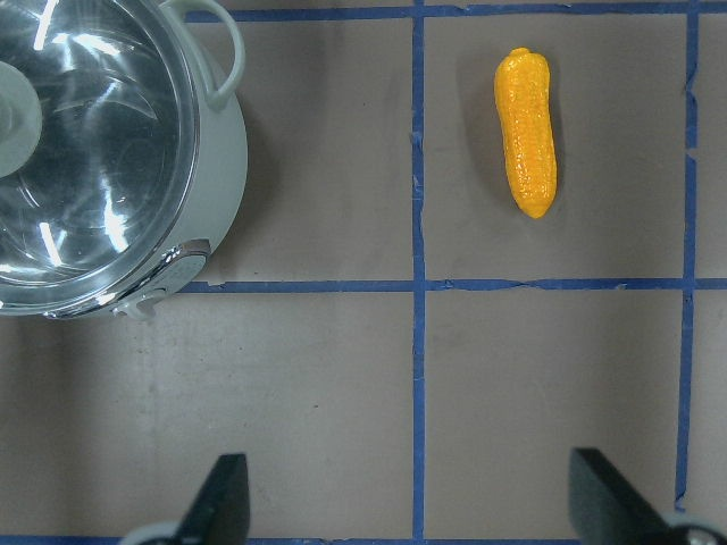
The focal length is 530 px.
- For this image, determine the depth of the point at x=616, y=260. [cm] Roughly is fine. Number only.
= 46
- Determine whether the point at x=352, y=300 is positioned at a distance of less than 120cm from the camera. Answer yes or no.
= Yes
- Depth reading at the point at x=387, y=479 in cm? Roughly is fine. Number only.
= 48
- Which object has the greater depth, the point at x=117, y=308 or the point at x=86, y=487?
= point at x=86, y=487
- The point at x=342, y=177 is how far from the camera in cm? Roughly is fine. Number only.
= 46
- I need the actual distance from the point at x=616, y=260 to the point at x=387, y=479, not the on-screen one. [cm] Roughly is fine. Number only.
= 28
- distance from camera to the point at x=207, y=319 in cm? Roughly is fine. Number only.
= 48
